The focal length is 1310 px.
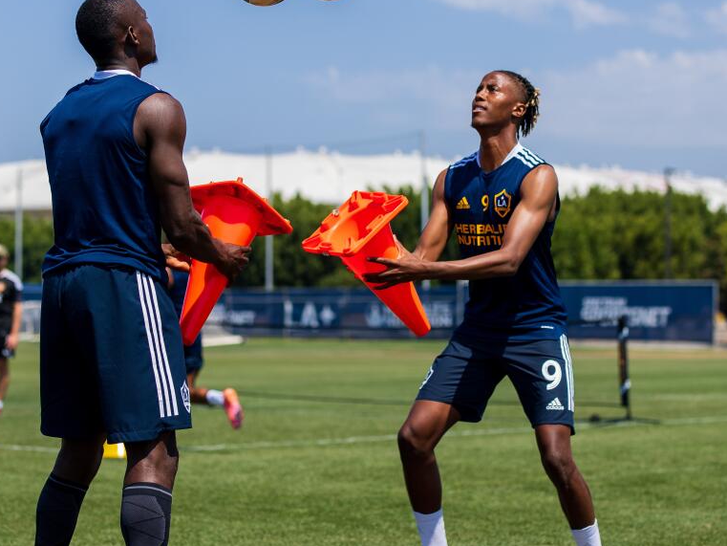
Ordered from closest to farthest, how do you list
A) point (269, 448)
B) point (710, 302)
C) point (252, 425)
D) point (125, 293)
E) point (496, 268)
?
point (125, 293)
point (496, 268)
point (269, 448)
point (252, 425)
point (710, 302)

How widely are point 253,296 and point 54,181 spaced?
164ft

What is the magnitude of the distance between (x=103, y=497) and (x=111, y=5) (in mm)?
5305

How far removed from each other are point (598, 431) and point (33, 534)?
8.16 m

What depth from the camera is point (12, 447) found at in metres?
13.1

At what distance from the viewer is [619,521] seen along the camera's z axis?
869 centimetres

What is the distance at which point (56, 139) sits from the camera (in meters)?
5.13

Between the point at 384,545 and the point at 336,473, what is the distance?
3308 mm

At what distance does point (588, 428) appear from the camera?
15.2 meters

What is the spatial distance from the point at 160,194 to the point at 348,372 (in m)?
24.8

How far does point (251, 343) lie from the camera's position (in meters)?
50.8

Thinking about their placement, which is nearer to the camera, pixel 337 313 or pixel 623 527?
pixel 623 527

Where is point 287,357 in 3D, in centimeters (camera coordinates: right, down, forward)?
(-225, 247, 3857)

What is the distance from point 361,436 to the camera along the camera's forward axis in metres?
14.5

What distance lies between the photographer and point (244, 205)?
575 centimetres

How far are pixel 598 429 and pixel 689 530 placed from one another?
665 centimetres

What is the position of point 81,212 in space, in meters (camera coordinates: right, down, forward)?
(-1.09, -0.23, 5.04)

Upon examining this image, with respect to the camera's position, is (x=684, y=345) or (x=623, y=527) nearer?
(x=623, y=527)

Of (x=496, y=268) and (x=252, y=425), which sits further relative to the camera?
(x=252, y=425)

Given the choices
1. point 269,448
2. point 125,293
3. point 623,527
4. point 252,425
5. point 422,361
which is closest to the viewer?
point 125,293

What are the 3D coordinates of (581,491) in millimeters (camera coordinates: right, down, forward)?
(1040, 1042, 6351)

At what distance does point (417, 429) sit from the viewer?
6.34 metres

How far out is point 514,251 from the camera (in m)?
6.05
